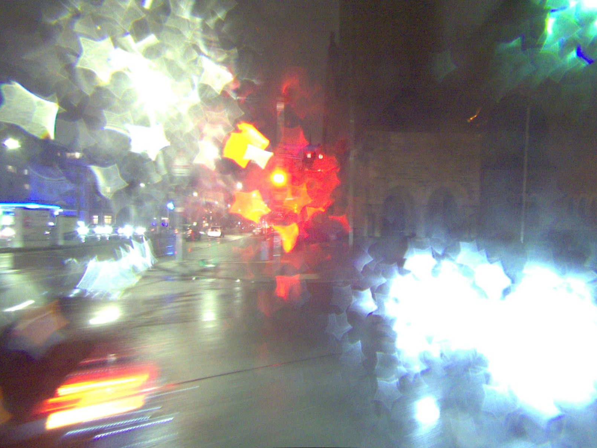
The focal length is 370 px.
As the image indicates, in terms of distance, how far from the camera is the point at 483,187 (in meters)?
29.1

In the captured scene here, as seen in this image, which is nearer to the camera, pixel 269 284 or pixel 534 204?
pixel 269 284

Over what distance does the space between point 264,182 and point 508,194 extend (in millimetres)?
38848

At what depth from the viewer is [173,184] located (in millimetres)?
18979

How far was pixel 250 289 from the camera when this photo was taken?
872cm

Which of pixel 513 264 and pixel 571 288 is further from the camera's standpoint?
pixel 513 264

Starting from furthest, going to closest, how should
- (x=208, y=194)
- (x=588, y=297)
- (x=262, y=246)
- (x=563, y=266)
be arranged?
(x=208, y=194)
(x=262, y=246)
(x=563, y=266)
(x=588, y=297)

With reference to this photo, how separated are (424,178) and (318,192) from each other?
16.6m

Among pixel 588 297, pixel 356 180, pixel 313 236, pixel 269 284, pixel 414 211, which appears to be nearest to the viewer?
pixel 588 297

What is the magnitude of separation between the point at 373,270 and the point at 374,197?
429 inches

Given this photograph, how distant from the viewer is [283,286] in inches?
362

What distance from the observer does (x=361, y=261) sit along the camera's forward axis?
13.9 m

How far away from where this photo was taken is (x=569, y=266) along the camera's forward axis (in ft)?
16.6

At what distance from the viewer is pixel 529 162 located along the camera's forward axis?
2948 cm

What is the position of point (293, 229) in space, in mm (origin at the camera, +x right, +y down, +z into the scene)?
(-350, 382, 24637)

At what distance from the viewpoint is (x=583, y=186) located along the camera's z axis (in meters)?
29.4

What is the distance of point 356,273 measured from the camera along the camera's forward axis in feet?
37.0

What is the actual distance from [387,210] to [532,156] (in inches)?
536

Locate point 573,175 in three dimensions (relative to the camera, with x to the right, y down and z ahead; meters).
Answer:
(22.85, -3.85, 29.39)

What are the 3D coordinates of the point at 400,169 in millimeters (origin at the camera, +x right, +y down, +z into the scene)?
(6144, -3117, 21714)

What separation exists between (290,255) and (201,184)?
483cm

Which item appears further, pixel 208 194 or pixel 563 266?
pixel 208 194

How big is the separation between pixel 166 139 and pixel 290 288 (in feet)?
32.0
